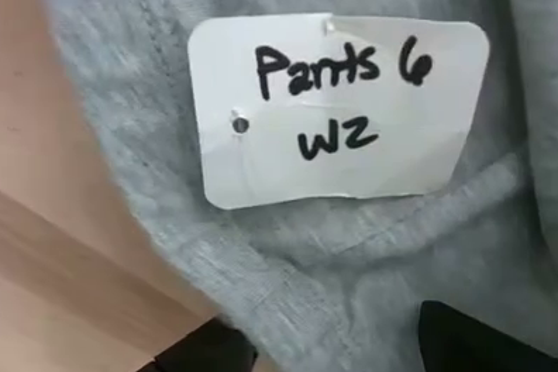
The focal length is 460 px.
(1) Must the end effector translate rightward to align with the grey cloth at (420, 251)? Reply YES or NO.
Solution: YES
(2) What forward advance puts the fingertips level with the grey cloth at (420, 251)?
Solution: 0.6 cm
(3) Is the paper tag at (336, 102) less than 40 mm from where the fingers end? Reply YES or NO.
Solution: NO
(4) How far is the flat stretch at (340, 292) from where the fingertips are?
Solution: 0.9 cm
